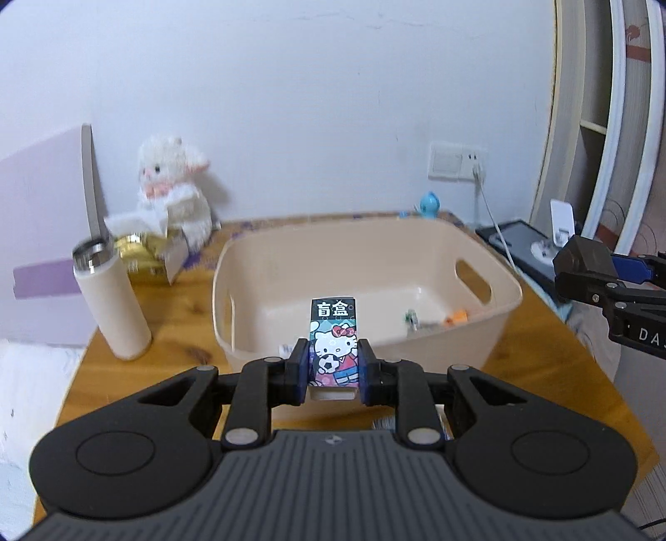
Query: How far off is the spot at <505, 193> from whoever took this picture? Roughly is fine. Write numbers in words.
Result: Seventy-seven centimetres.
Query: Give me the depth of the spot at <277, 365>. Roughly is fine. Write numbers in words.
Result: Eleven centimetres.
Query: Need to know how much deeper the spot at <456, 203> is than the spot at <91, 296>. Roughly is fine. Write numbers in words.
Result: Forty-nine centimetres.
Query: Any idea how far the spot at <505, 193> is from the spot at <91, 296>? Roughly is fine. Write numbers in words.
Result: Ninety-five centimetres.
